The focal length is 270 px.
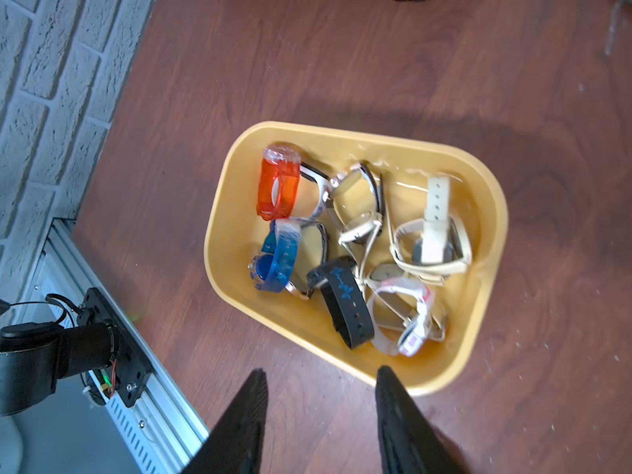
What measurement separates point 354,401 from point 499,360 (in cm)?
13.3

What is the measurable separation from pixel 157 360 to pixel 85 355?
0.323 ft

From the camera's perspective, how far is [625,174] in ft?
0.587

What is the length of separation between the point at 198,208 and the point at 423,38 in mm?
323

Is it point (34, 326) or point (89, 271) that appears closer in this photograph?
point (34, 326)

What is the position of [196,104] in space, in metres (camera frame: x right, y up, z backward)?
(-0.170, 0.179, -0.388)

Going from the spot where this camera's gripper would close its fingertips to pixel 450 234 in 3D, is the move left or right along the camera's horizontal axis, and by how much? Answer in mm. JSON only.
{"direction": "right", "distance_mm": 96}

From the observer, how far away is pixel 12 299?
573 mm

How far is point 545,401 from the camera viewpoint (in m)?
0.192

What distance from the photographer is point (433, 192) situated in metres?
0.184

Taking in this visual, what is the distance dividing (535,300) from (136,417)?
1.689 feet

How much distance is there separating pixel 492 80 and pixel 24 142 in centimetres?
70.4

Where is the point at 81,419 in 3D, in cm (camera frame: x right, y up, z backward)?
(-39.3, -28.7, -46.5)

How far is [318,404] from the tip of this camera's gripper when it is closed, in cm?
21.0

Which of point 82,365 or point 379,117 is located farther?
point 82,365

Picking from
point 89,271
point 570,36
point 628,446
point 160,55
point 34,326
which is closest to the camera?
point 628,446

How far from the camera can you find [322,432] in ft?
0.887

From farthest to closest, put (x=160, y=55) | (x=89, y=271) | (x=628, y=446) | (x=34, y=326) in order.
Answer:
(x=89, y=271)
(x=160, y=55)
(x=34, y=326)
(x=628, y=446)

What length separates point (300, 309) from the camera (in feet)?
0.852

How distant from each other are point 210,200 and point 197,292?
11.7 cm

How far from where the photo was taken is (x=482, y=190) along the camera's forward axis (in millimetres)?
173

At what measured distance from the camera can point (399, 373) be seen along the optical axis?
0.194m

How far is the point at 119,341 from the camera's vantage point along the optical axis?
0.419 meters

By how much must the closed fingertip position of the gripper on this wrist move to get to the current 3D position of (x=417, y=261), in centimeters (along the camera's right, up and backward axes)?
(8.1, 3.0, -12.4)

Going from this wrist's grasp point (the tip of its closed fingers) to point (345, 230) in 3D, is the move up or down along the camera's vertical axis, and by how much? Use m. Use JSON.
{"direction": "up", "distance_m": 0.055}

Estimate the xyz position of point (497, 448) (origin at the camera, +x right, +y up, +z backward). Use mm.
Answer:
(143, -154, -204)

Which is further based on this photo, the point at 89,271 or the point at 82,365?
the point at 89,271
